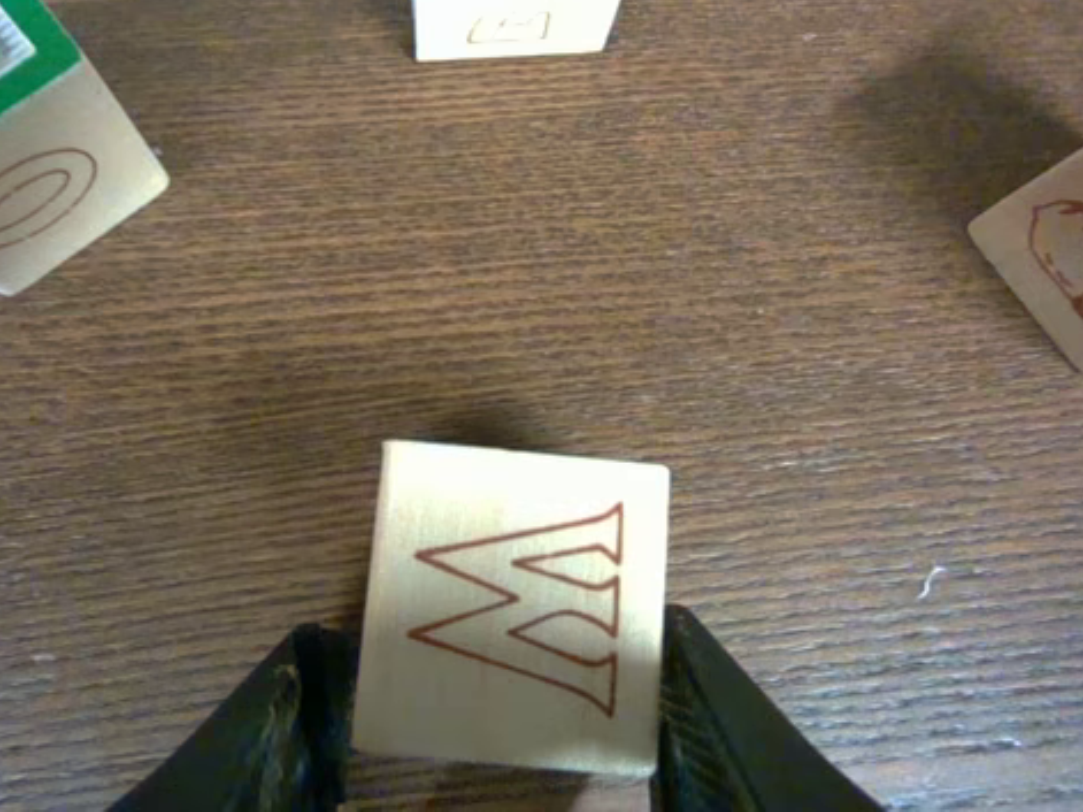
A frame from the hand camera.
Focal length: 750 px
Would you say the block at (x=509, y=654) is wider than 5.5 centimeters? No
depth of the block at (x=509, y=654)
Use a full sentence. Measured from the camera, the block at (x=509, y=654) is 79 millimeters away.
